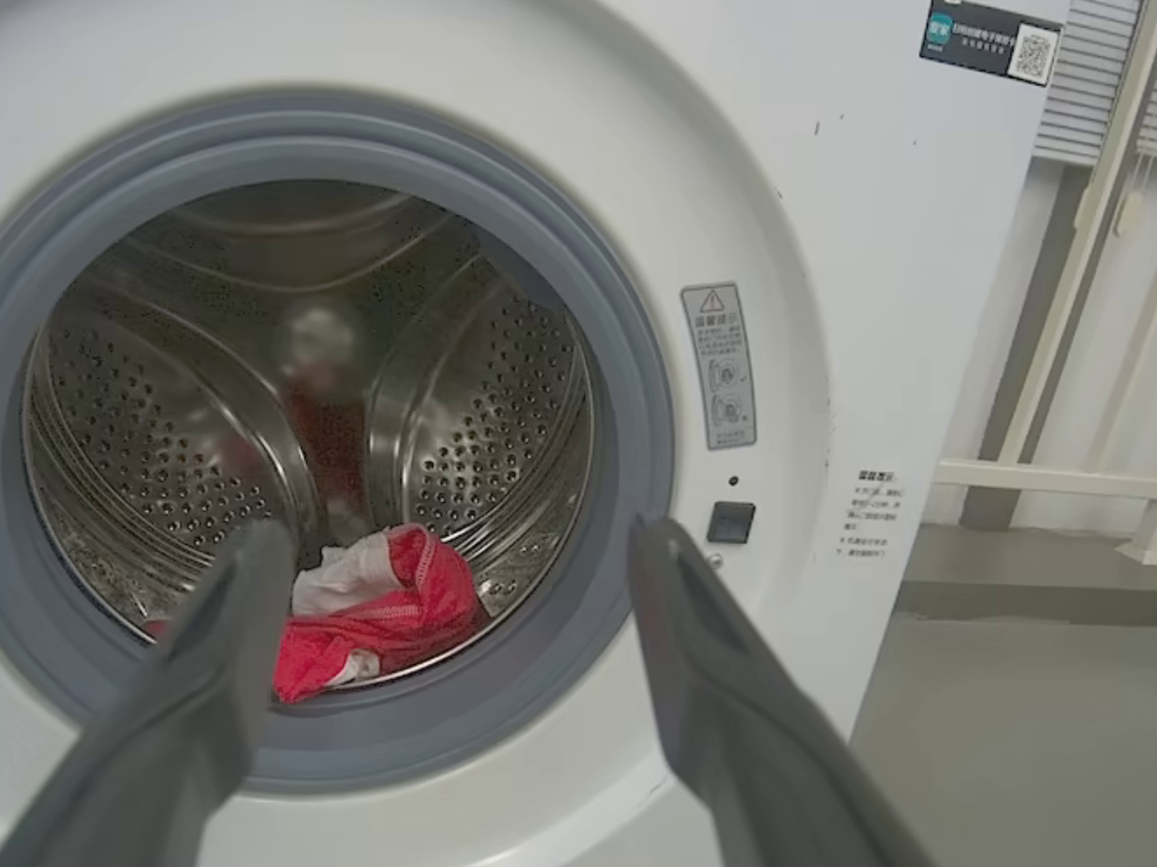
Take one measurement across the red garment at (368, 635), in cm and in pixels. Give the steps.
True size ≈ 13.5 cm
Endpoints: (294, 701), (459, 555)
Size in the image = √((459 - 294)² + (701 - 555)²) = 220 px
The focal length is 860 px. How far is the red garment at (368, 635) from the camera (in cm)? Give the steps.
Distance from the camera = focal length × true size / size in the image = 860 × 13.5 / 220 = 52.8 cm
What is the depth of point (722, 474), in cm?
44.1
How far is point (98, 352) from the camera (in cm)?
74.4
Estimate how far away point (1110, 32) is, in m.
1.25
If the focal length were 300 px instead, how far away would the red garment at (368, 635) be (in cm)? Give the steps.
Distance from the camera = focal length × true size / size in the image = 300 × 13.5 / 220 = 18.4 cm
